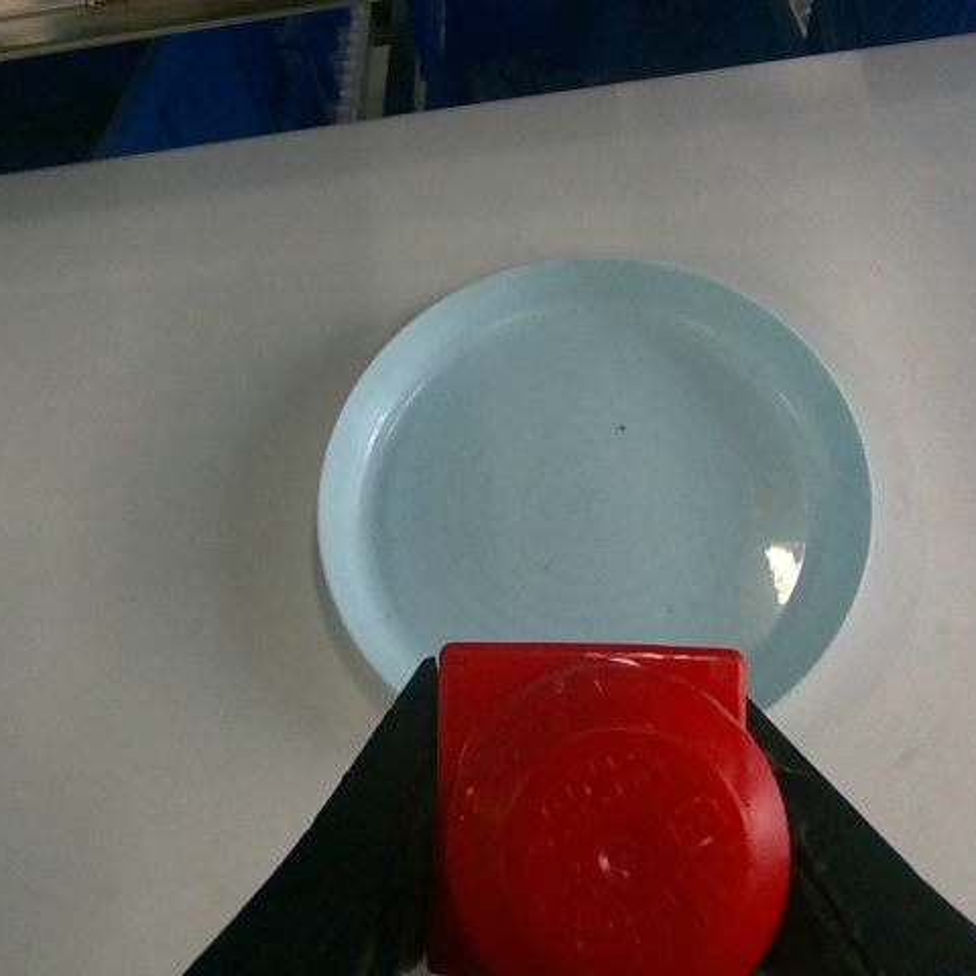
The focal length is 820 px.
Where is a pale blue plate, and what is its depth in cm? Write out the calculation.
Position in the image: (592, 478)
Endpoints: (321, 468), (871, 489)
Apparent span = √((871 - 321)² + (489 - 468)²) = 550 px
True span ≈ 18.7 cm
Distance from the camera = focal length · true span / apparent span = 820 · 18.7 / 550 = 27.9 cm
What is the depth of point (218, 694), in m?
0.276
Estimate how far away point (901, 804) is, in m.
0.240
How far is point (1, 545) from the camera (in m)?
0.312
